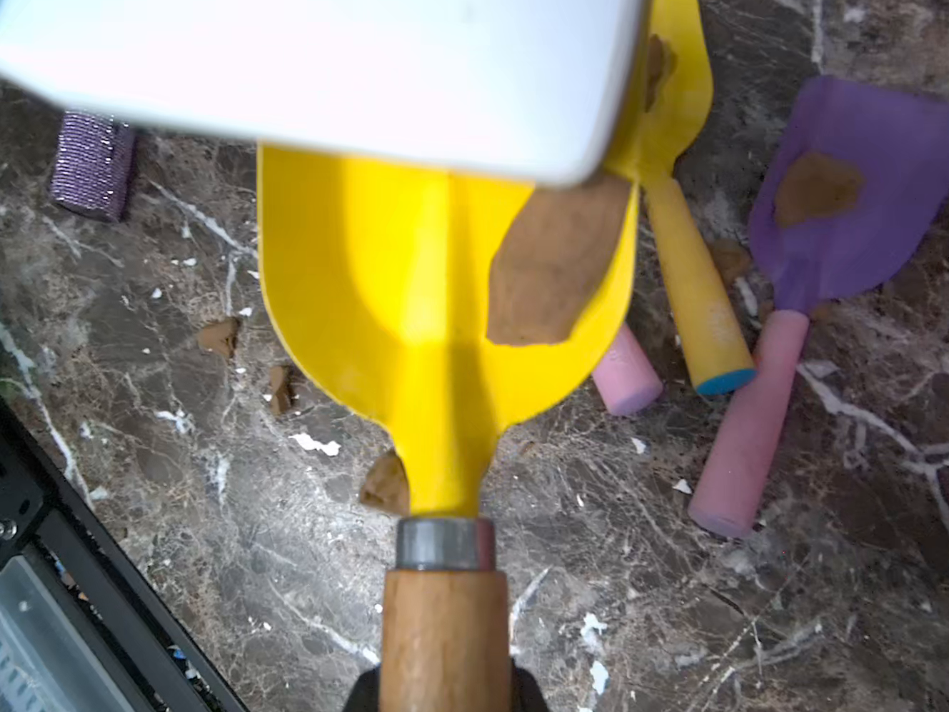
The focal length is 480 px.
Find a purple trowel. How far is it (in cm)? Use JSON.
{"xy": [903, 138], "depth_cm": 21.5}
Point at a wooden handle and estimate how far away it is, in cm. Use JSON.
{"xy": [446, 656], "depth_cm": 7.1}
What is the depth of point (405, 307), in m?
0.09
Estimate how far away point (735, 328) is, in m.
0.22
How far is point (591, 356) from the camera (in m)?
0.09
